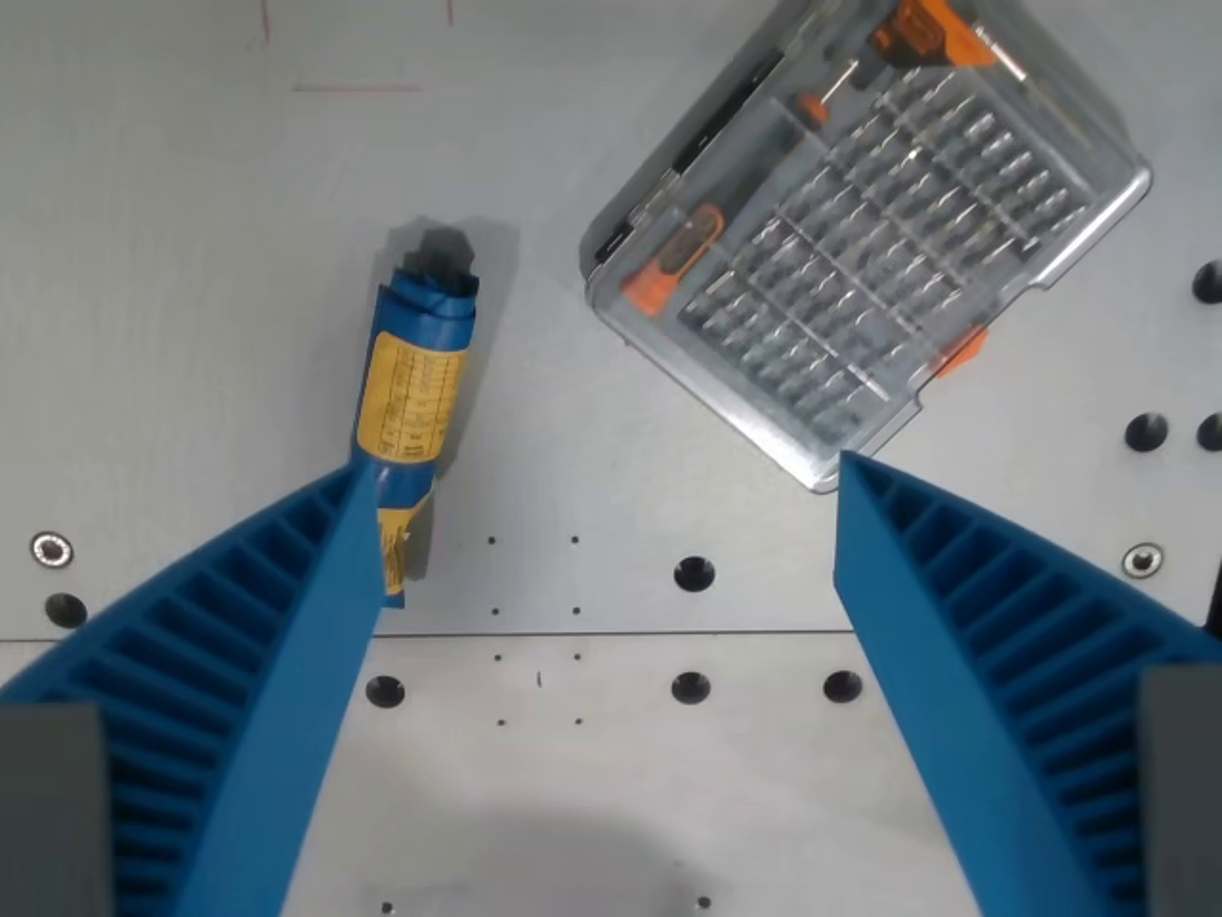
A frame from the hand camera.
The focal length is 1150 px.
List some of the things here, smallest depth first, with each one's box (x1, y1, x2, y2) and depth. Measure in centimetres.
blue yellow tube: [353, 269, 479, 608], 42.2 cm
clear screwdriver bit case: [588, 2, 1151, 491], 42.5 cm

